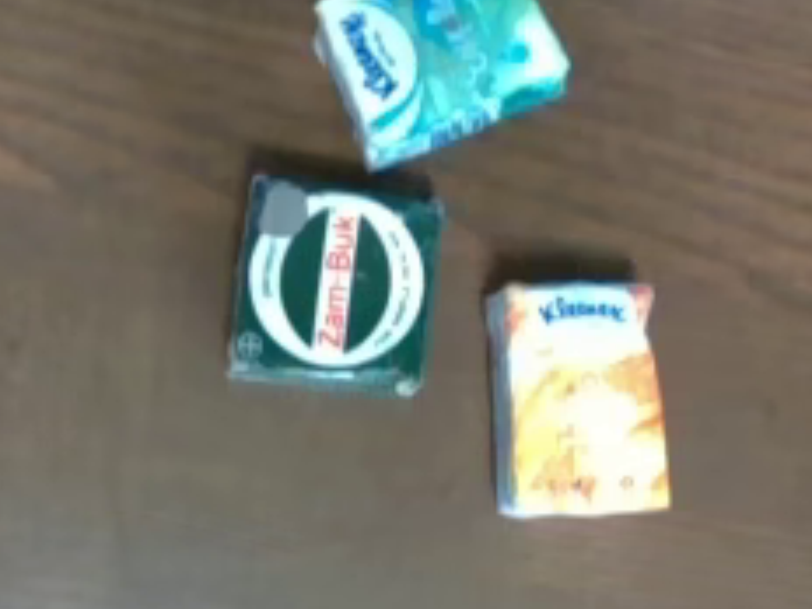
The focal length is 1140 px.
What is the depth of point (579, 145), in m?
0.396
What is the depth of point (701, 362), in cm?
39.5
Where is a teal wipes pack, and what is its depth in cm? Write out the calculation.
Pixel: (435, 47)
Edges: (341, 89), (538, 7)
Apparent size = √((538 − 341)² + (89 − 7)²) = 213 px
Actual size ≈ 6.9 cm
Distance = focal length × actual size ÷ apparent size = 1140 × 6.9 ÷ 213 = 36.9 cm
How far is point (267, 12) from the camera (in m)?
0.389
